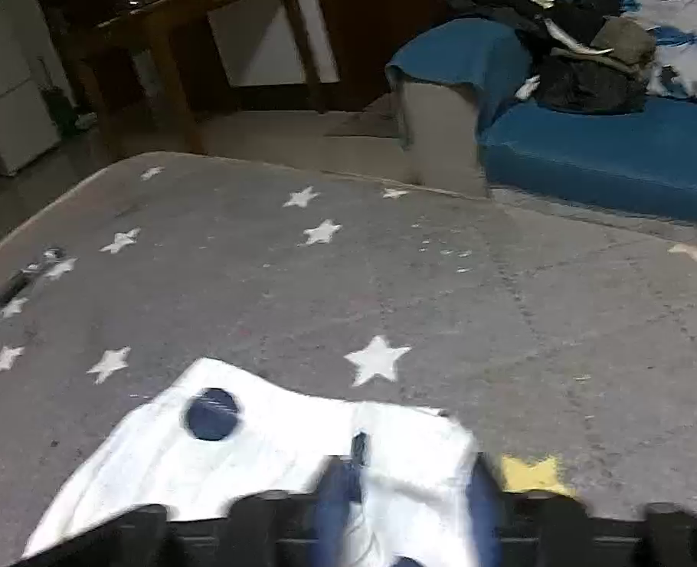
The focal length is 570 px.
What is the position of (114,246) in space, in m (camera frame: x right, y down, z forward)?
(-0.166, -0.028, 0.381)

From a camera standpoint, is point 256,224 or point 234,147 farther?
point 234,147

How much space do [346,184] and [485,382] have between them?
0.630 ft

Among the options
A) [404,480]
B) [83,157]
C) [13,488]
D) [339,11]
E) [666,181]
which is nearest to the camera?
[404,480]

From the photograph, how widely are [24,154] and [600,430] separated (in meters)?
4.307

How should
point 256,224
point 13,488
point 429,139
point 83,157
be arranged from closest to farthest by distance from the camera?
point 13,488, point 256,224, point 429,139, point 83,157

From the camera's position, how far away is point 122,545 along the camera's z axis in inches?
2.76

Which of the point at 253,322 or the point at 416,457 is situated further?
the point at 253,322

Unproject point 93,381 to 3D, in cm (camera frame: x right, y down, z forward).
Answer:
(-12.8, 4.6, 26.1)

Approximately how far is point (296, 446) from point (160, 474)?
53mm

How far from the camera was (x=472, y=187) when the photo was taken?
3.843 ft

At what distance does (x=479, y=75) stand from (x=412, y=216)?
863 millimetres

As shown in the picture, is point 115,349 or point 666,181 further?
point 666,181

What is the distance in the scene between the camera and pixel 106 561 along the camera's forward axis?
0.228ft

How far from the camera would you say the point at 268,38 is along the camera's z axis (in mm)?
2457

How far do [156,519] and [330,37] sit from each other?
7.857 feet

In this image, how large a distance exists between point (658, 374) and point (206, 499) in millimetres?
159

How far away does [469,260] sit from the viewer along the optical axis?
0.850ft

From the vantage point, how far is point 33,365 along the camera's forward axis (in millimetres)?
290

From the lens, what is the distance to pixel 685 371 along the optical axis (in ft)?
0.574

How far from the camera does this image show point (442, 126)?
1141 millimetres

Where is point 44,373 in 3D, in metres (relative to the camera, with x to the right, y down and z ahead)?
(-0.169, 0.045, 0.280)

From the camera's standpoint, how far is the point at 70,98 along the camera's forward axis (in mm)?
3881
